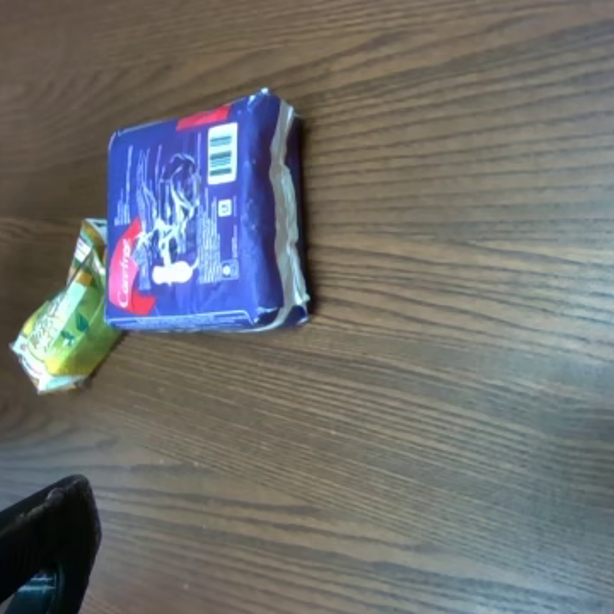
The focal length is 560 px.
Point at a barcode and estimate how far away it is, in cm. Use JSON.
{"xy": [224, 133], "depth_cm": 30.3}
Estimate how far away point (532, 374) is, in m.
0.28
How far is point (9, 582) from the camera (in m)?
0.07
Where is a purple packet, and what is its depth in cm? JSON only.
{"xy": [205, 173], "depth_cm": 30.6}
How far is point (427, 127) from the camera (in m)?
0.31
